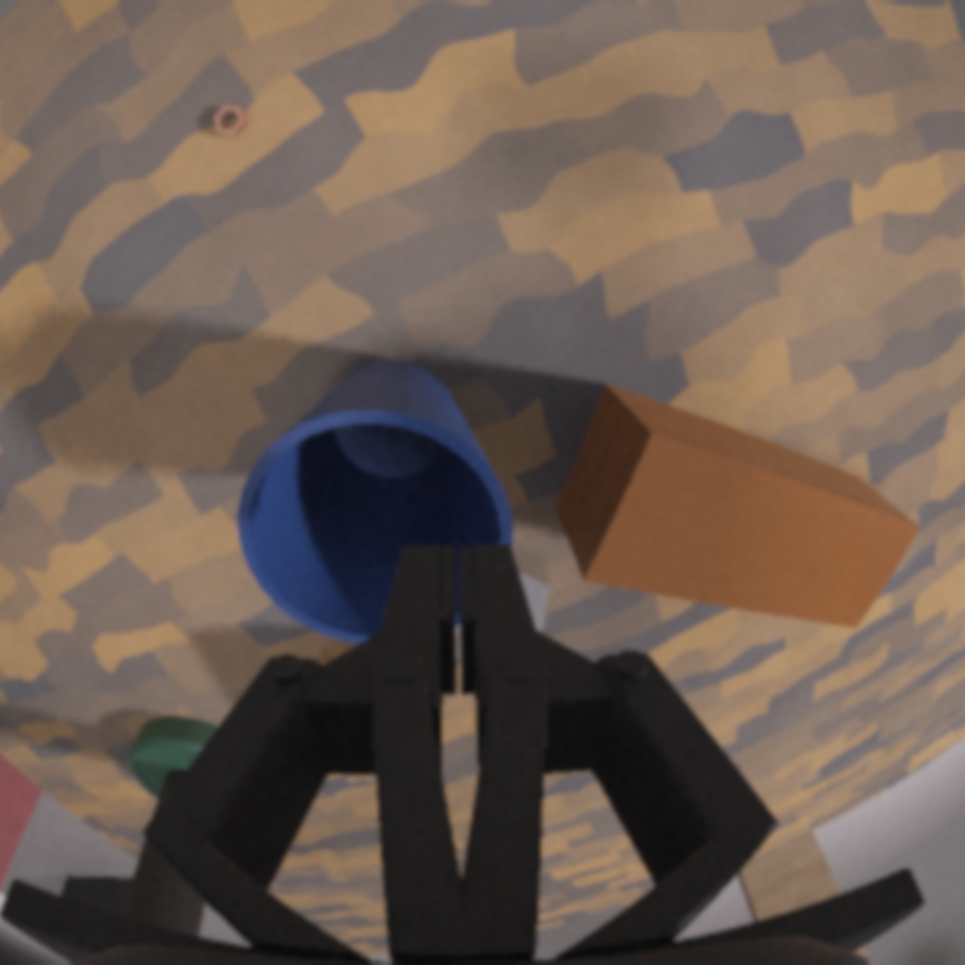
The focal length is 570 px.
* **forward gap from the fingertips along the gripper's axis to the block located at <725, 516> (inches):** 2.4
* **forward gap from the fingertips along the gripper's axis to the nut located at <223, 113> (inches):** 4.0
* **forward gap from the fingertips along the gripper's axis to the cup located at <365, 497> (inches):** 3.4
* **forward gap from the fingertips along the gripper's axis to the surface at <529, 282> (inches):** 4.3
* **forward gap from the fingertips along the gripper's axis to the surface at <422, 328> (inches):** 4.2
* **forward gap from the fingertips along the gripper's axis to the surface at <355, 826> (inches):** 3.7
